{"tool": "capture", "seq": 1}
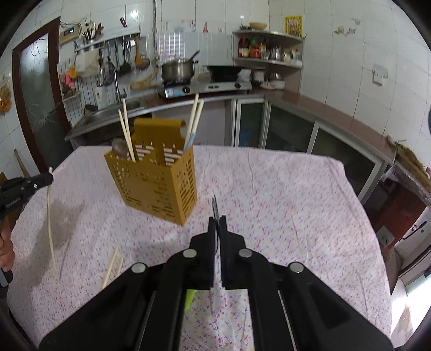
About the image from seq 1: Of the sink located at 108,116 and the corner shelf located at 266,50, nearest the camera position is the sink.
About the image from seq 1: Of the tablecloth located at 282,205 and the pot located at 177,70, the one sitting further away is the pot.
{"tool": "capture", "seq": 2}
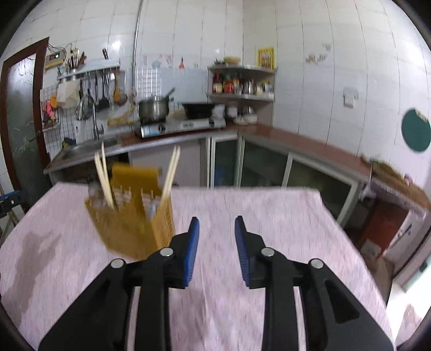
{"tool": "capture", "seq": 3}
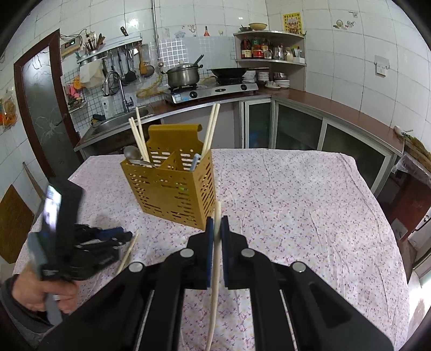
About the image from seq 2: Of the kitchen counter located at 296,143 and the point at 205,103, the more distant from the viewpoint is the point at 205,103.
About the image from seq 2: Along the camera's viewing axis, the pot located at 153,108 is 1.098 m out.
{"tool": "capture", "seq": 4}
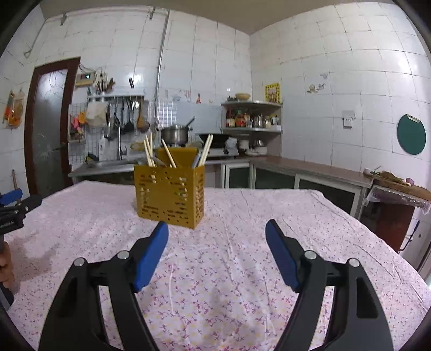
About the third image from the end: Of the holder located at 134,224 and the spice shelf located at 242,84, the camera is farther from the spice shelf.
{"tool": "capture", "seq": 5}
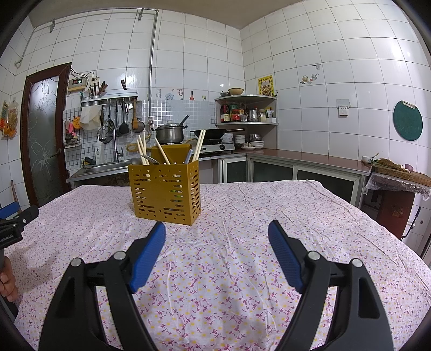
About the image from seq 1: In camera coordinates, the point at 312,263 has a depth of 0.224 m.
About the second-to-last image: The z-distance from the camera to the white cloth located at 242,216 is 0.405 m.
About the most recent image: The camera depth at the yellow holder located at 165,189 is 0.338 m.
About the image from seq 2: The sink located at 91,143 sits 1.046 m from the camera.
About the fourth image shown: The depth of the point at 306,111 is 1.530 m.
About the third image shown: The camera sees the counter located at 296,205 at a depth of 0.320 m.
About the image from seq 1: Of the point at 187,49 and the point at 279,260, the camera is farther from the point at 187,49.
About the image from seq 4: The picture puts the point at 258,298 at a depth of 0.167 m.
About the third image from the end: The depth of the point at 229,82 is 1.223 m.
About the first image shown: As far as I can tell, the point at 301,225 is 0.288 m from the camera.
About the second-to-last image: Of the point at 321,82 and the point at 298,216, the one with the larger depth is the point at 321,82.
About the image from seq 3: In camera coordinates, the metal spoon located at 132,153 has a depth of 0.292 m.
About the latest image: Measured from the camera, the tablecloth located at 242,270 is 0.210 m away.
